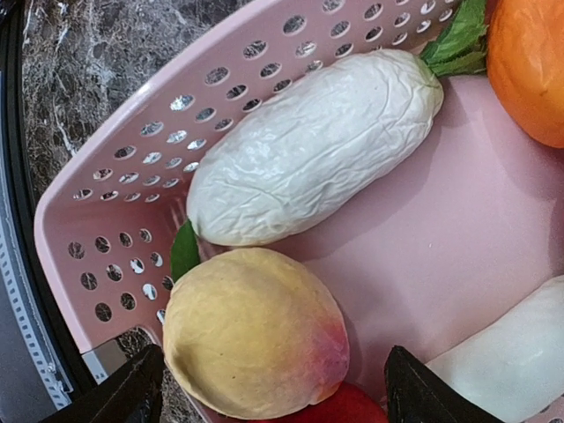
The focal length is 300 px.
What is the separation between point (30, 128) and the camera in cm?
22.6

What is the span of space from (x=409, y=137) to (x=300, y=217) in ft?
0.17

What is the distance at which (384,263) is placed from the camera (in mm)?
143

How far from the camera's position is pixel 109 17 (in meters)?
0.19

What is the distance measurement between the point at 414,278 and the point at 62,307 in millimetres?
163

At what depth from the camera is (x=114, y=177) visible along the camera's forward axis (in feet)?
0.37

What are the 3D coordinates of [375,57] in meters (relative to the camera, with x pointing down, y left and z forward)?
(-0.056, -0.037, 0.096)

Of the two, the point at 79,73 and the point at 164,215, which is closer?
the point at 164,215

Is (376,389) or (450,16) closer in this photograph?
(450,16)

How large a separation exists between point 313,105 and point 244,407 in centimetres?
10.8

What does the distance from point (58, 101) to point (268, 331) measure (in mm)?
264

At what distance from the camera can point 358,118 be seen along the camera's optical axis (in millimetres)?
96

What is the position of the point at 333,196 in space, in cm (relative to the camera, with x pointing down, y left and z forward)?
(-0.6, -2.2, 11.1)

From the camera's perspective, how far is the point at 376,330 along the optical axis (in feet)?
0.48

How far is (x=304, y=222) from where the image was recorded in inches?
4.65

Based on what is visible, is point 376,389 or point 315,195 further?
point 376,389

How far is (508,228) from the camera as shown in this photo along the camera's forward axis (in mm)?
122

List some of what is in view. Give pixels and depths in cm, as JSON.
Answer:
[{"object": "yellow ball", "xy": [256, 330], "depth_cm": 9.2}, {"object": "white radish", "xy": [308, 150], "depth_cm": 10.2}]
